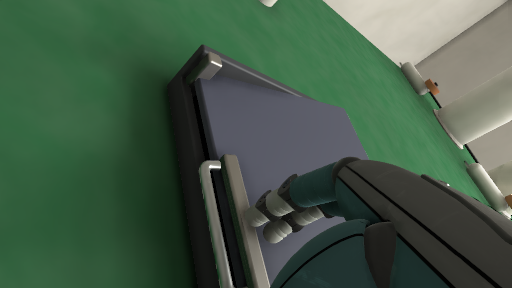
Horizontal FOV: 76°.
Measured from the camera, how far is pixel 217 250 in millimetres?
159

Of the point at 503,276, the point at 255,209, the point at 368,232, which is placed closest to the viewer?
the point at 503,276

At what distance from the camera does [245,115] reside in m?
0.245

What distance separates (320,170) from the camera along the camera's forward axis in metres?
0.131

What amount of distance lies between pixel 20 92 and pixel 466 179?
1.082m

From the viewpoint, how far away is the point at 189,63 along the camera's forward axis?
0.240 m

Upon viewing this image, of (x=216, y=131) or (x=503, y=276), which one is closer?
(x=503, y=276)

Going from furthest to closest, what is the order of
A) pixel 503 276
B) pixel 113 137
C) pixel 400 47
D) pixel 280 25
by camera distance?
pixel 400 47 > pixel 280 25 > pixel 113 137 > pixel 503 276

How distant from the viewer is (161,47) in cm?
28.2

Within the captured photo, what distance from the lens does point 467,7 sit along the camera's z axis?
7.894 ft

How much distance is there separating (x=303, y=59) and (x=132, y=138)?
375 millimetres

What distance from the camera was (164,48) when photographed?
0.285 meters

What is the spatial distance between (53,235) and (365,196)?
0.138 metres

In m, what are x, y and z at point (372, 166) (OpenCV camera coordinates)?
(0.036, 0.007, 0.101)

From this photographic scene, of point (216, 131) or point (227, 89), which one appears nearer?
point (216, 131)

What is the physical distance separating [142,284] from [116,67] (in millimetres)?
147

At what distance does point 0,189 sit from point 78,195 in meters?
0.032

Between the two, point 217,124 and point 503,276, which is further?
point 217,124

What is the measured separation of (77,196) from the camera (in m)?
0.166

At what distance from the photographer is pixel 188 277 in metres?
0.185

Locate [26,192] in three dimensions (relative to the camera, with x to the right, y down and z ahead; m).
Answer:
(-0.105, 0.022, 0.152)

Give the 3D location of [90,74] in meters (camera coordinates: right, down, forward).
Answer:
(-0.107, -0.045, 0.214)

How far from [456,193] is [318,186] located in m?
0.059
